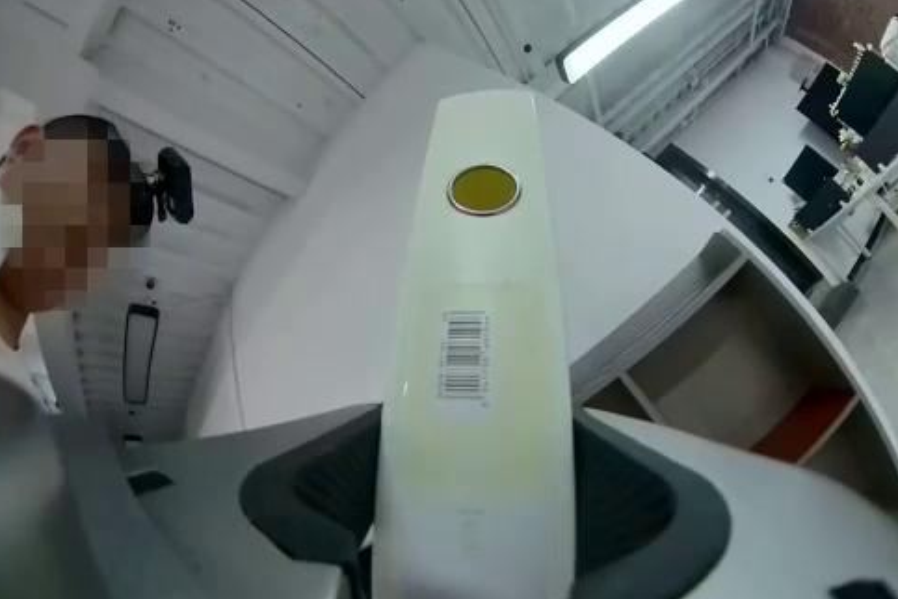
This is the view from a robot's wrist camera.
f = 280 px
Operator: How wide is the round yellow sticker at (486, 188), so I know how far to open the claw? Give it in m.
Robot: 0.029m.
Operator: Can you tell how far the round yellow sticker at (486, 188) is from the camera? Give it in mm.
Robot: 110mm.
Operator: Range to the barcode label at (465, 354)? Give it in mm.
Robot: 89mm.
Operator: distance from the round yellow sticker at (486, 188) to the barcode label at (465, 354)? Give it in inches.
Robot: 2.5in.
